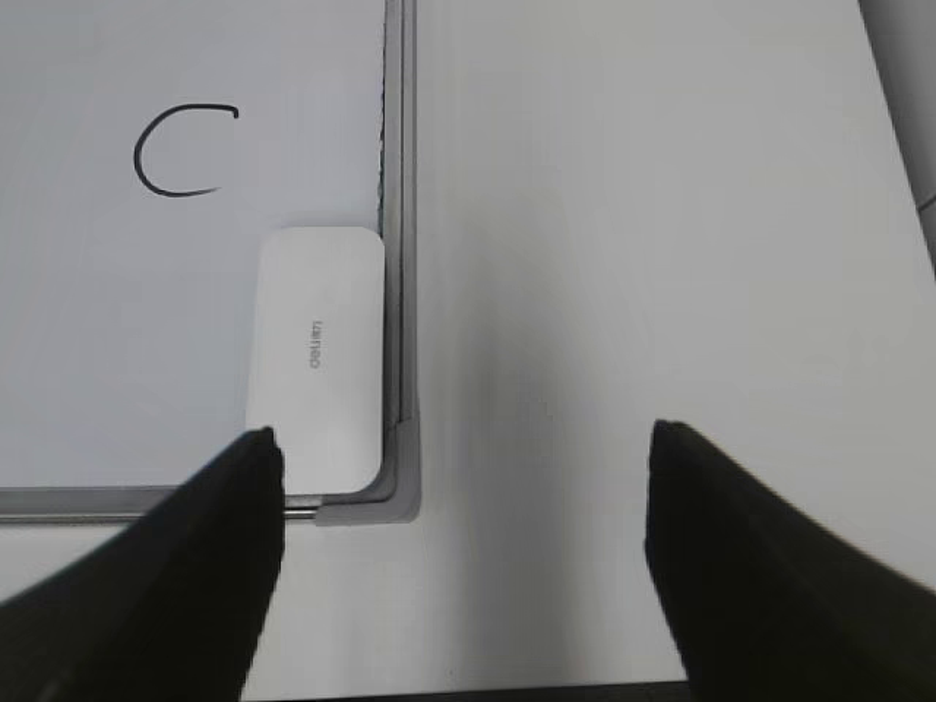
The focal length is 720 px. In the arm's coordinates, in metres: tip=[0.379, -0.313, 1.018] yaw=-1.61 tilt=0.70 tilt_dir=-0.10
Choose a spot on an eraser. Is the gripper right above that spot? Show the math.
Eraser: pixel (319, 369)
Spot straight below the gripper: (432, 507)
Error right in the picture: about -0.055 m
Error up in the picture: about 0.063 m
Picture right, in the arm's axes = (cos(yaw), sin(yaw)) = (cos(-1.61), sin(-1.61)) = (-0.039, -0.999)
Picture up, in the arm's axes = (-sin(yaw), cos(yaw)) = (0.999, -0.039)
Move = error right * picture right + error up * picture up = -0.055 * (-0.039, -0.999) + 0.063 * (0.999, -0.039) = (0.065, 0.052) m
Target = tip + move = (0.379, -0.313) + (0.065, 0.052) = (0.444, -0.261) m
Length of the move = sqrt(0.065^2 + 0.052^2) = 0.083 m
Lined up (within 0.02 m)? 0.083 >= 0.02, so no
